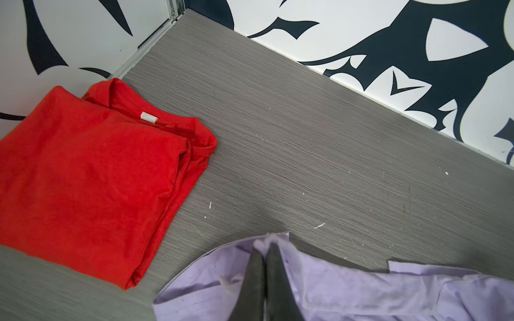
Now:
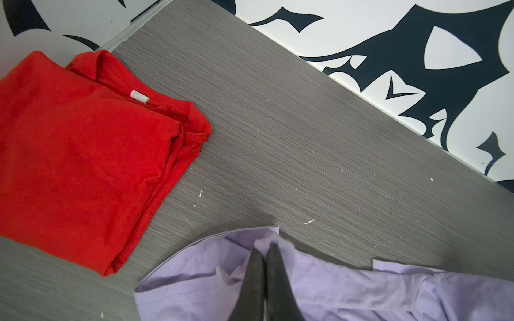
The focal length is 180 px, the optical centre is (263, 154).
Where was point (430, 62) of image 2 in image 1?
[432, 54]
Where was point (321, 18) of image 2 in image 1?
[317, 23]
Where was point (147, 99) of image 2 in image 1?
[156, 119]
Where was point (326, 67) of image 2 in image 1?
[326, 70]
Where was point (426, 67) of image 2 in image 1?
[429, 59]
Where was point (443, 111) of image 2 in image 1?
[453, 101]
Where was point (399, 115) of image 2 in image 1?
[406, 109]
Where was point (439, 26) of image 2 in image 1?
[438, 18]
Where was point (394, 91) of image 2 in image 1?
[399, 87]
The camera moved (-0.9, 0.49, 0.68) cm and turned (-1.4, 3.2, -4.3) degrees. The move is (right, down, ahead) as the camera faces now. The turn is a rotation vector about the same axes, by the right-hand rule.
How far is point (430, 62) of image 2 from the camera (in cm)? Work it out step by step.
Match in image 1: (432, 54)
Lens distortion: small, but non-square pixels can throw off triangulation
Estimated depth ≈ 38.8 cm
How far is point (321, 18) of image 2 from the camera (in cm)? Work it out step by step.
Match in image 1: (317, 23)
Lens distortion: small, but non-square pixels can throw off triangulation
Estimated depth ≈ 39.9 cm
